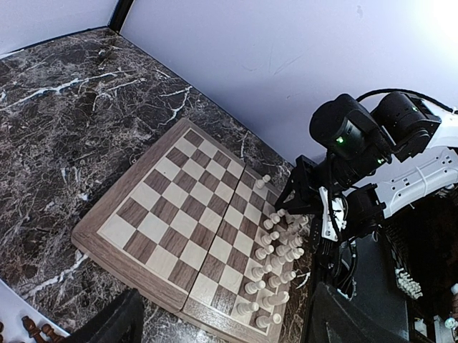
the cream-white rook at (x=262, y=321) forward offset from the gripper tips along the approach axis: 108 millimeters
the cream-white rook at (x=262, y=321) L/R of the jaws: right
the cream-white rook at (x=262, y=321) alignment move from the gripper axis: 48 millimeters right and 197 millimeters down
